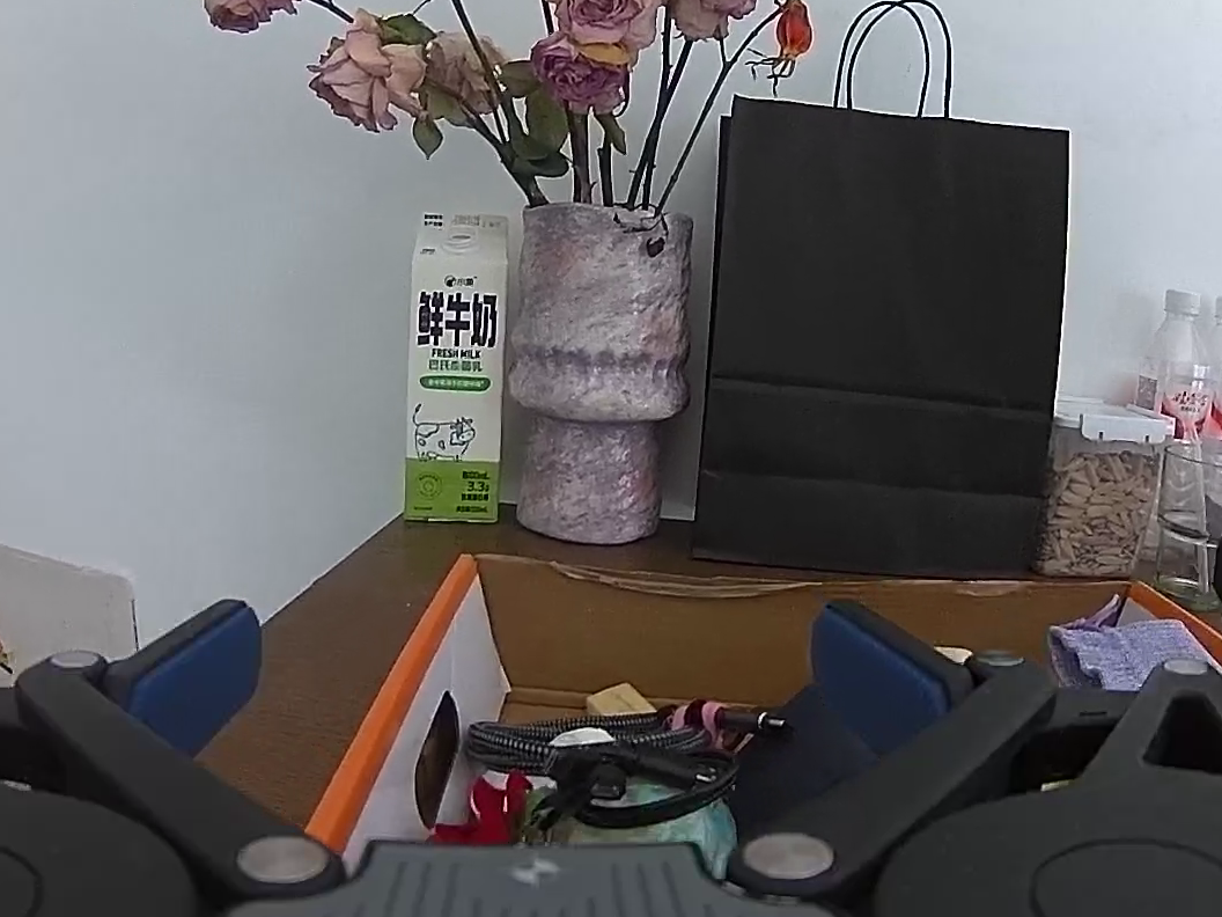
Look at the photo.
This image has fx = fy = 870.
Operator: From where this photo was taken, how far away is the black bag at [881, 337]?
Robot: Approximately 563 millimetres.
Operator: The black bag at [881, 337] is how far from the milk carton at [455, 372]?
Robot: Approximately 308 millimetres.
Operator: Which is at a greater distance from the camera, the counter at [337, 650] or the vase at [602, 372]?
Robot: The vase.
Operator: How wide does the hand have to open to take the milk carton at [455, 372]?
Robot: Approximately 70 millimetres.
